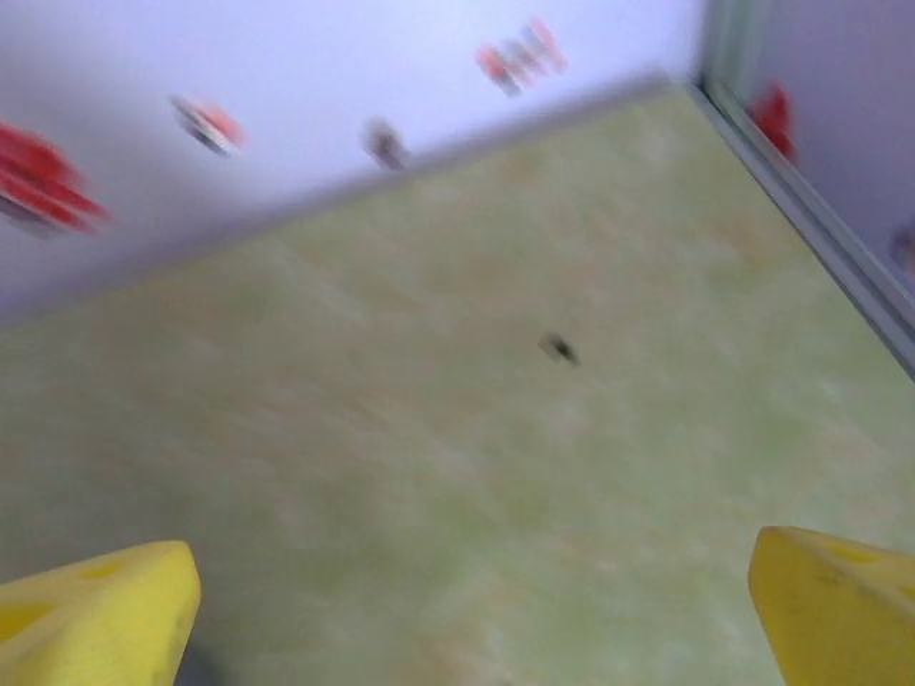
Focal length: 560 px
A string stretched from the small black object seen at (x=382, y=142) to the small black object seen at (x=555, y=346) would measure 25.8 centimetres.
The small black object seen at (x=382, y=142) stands 4.1 centimetres high.
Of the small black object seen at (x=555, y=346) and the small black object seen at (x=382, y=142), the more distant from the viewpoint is the small black object seen at (x=382, y=142).
